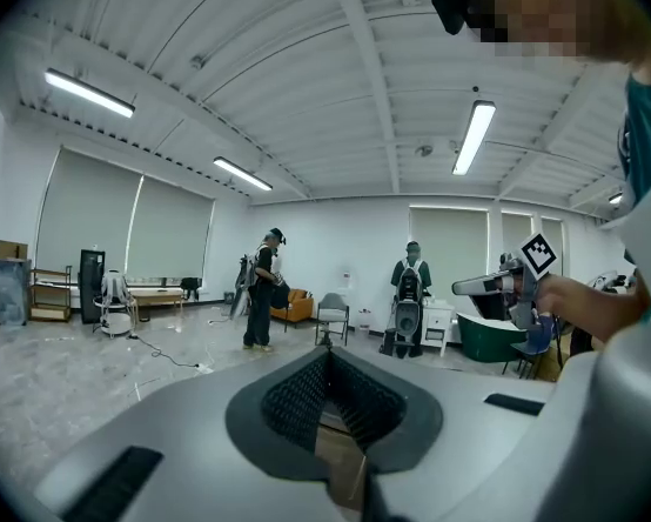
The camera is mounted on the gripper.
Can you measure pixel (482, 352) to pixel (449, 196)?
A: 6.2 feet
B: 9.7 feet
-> B
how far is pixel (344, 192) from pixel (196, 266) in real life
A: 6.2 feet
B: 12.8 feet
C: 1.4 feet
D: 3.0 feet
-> B
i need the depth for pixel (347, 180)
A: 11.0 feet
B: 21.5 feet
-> A
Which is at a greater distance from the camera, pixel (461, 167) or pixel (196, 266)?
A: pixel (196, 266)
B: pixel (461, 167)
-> A
